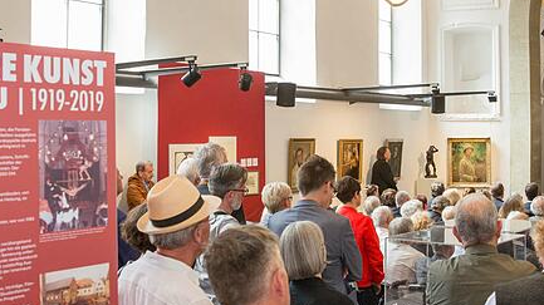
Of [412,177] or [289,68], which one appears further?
[412,177]

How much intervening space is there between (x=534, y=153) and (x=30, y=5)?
11343 millimetres

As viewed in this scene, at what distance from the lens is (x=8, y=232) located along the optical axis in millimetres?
2440

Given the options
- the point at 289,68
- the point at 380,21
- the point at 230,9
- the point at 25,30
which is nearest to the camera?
the point at 25,30

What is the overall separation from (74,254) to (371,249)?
3.44 metres

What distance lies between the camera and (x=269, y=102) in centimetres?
1256

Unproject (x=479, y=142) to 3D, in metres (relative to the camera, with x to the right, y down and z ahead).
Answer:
(4.83, -0.24, 16.33)

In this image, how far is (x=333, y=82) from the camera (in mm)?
14043

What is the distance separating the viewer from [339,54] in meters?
14.2

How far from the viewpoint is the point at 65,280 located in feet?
8.58

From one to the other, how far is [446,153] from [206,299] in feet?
48.1

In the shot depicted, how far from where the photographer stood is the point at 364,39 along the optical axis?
587 inches

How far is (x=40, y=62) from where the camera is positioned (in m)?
2.59

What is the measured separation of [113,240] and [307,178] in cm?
234

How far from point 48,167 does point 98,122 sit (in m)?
0.28

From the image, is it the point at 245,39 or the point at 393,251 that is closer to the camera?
the point at 393,251

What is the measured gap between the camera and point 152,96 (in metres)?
10.2

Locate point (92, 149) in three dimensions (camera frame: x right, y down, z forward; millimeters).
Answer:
(-676, -9, 2718)

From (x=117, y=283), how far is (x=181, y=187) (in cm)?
46

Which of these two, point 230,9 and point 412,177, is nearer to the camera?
point 230,9

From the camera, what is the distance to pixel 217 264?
6.78 feet

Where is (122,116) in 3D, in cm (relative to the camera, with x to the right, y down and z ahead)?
(-206, -50, 993)

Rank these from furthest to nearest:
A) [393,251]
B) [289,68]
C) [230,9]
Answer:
1. [289,68]
2. [230,9]
3. [393,251]
